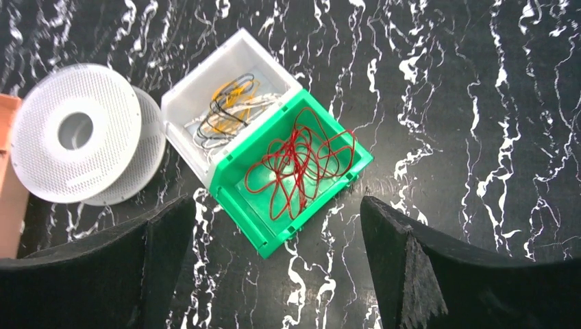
I need the white perforated spool disc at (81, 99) at the white bin at (240, 57). Do I move it left or right in the picture?
Right
Would a 10 centimeters advance along the gripper axis move the fingertips beyond the level of the white bin at (240, 57)? (Y/N)
N
